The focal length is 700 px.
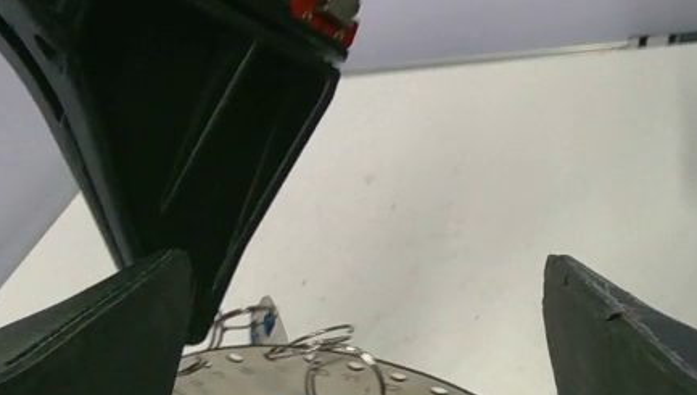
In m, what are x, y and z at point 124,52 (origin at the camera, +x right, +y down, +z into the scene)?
(-0.048, -0.031, 0.153)

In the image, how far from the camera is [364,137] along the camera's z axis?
73.4 centimetres

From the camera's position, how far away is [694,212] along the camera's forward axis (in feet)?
1.693

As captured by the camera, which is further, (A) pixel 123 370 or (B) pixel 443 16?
(B) pixel 443 16

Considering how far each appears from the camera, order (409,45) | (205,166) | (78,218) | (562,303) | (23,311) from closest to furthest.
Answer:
(562,303) < (205,166) < (23,311) < (78,218) < (409,45)

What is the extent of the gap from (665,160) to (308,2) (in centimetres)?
48.8

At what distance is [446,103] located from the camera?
2.390 feet

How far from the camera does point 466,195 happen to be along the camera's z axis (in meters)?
0.614

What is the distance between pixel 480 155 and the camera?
0.648 m

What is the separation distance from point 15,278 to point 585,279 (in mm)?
758

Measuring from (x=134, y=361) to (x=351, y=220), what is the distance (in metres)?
0.528

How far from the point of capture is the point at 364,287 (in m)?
0.574

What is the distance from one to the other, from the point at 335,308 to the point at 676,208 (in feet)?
0.918

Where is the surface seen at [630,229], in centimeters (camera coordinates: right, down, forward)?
(21.7, 2.5, 52.5)

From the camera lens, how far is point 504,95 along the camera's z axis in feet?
2.312

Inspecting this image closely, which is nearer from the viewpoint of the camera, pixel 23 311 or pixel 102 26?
pixel 102 26

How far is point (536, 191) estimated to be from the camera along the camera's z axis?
589mm

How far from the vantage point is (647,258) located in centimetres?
49.9

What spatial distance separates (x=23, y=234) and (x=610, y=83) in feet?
2.214

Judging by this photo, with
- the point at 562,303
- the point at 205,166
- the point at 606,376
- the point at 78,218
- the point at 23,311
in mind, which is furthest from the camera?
the point at 78,218

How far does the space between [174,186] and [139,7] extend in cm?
4.1

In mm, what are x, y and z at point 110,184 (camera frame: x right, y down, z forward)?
(-52, -3, 157)

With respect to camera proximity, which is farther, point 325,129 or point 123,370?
point 325,129
